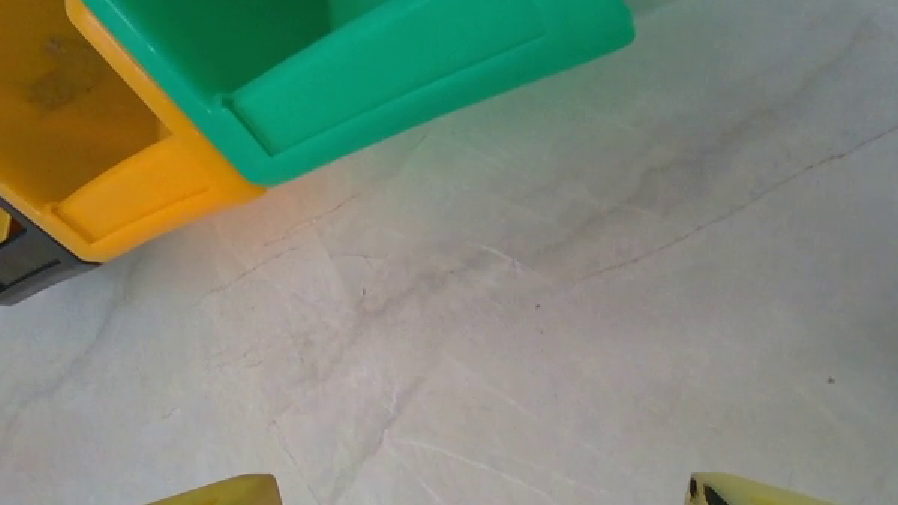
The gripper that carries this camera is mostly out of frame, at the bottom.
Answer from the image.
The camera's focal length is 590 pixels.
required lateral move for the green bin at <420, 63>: Left
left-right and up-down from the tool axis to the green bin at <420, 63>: 0.01m to the left, 0.06m up
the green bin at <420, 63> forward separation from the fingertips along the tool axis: 0.08m
